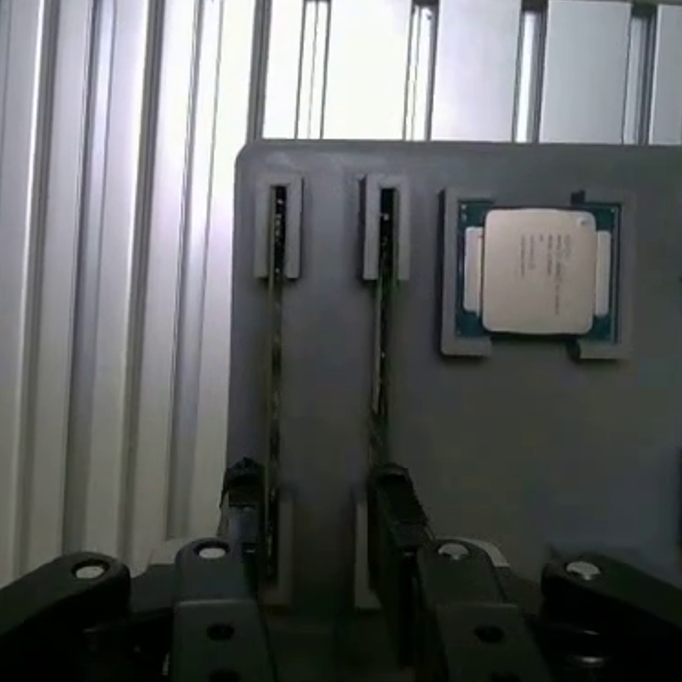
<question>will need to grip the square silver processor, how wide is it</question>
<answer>3.8 centimeters.</answer>
